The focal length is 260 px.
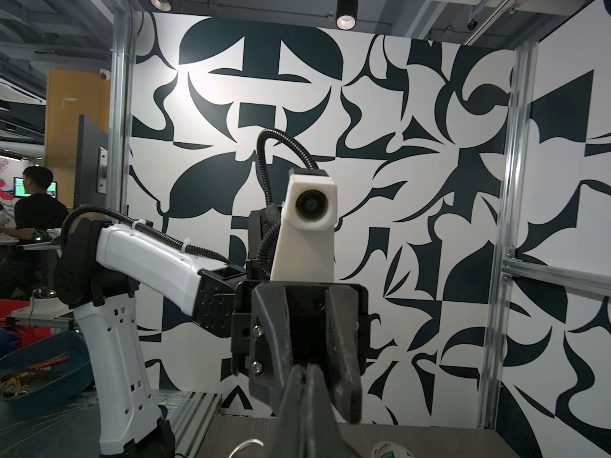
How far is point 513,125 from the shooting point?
682 mm

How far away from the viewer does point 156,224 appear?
68.0cm

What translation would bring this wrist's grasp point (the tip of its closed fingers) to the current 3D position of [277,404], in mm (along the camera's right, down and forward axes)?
(-12, 27, 27)

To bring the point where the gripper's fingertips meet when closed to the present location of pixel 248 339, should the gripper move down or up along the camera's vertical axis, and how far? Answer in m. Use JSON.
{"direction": "down", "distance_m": 0.022}

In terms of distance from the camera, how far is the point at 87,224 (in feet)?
1.16

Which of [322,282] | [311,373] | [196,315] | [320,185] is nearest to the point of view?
[311,373]

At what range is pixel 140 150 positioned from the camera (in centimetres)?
67.3

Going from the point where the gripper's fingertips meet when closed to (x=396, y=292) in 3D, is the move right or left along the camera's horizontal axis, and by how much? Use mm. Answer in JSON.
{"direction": "right", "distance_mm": 250}

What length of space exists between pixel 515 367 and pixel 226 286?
0.76 metres

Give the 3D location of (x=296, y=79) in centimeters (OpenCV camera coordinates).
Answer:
(-2.4, -36.7, 67.8)

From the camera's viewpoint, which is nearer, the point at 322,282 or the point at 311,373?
the point at 311,373

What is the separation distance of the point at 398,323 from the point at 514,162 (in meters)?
0.50

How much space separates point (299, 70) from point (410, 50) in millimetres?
300

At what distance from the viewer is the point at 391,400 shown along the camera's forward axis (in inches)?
28.03

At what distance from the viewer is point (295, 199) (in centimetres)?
17.0

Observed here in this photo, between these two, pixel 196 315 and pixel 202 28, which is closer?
pixel 196 315

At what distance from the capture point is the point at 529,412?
1.946 ft

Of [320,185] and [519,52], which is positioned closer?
[320,185]

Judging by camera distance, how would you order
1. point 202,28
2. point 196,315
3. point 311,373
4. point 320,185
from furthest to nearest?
point 202,28, point 196,315, point 320,185, point 311,373

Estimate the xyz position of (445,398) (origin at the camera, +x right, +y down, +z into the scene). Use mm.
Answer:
(392, 447, 714)

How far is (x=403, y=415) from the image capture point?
2.340 feet

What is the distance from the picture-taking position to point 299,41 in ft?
2.22

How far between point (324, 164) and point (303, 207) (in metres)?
0.54

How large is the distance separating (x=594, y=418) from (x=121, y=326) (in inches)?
32.91

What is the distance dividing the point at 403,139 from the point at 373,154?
90 millimetres

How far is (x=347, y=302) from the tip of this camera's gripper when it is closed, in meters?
0.08

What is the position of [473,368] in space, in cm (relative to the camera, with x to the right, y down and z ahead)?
(47.0, 36.6, 71.3)
